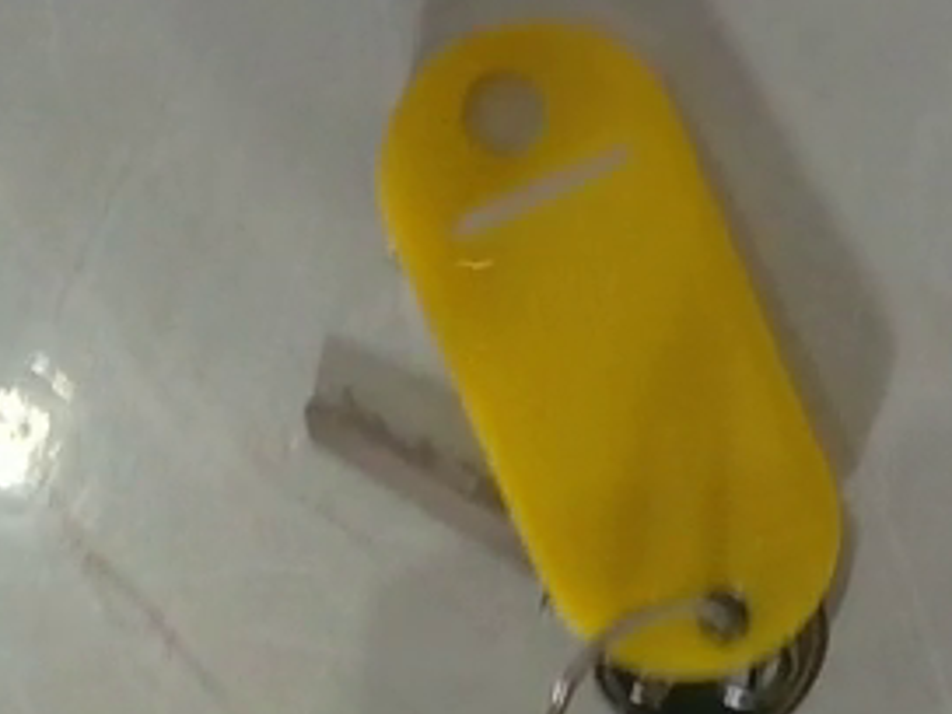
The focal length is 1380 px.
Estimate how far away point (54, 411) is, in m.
0.11
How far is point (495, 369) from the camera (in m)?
0.10
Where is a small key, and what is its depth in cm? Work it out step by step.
Position in the image: (607, 383)
Edges: (406, 497), (772, 336)
Size in pixels = sqrt((772 - 406)^2 + (497 - 336)^2) = 400 px
Physical size ≈ 3.0 cm
Distance = focal length * physical size / size in pixels = 1380 * 3.0 / 400 = 10.3 cm
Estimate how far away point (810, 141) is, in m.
0.10
